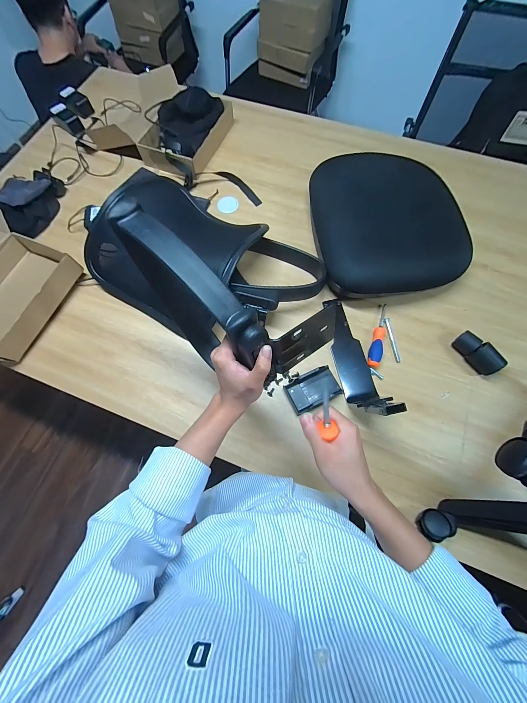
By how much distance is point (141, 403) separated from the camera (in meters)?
0.677

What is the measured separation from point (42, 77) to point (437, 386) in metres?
2.054

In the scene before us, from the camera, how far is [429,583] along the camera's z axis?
1.116ft

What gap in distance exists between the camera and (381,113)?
181.9cm

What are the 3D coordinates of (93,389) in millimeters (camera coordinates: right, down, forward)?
(-431, 97, 688)

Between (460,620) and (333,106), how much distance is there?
2722mm

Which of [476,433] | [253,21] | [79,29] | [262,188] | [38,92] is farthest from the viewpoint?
[79,29]

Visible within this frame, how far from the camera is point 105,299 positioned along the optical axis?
2.575 ft

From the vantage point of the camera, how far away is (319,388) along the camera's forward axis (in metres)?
0.670

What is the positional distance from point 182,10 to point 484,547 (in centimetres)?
281.0

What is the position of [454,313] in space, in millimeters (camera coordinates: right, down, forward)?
(519, -105, 737)

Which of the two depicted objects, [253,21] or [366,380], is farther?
[253,21]

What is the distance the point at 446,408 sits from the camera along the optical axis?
653 millimetres

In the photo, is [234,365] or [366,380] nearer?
[234,365]

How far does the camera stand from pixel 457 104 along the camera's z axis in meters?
1.076

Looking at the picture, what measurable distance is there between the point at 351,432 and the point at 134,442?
1.437 meters

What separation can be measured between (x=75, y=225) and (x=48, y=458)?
1.200 m

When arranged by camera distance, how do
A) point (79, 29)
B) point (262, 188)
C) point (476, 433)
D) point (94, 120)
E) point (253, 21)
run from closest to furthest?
point (476, 433) < point (262, 188) < point (94, 120) < point (253, 21) < point (79, 29)

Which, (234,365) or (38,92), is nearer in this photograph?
(234,365)

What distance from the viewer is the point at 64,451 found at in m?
1.413

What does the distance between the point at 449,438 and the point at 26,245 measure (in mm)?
1272

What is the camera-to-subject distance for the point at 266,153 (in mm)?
1041

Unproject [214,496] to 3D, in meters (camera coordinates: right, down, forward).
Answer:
(-0.094, 0.279, 0.522)
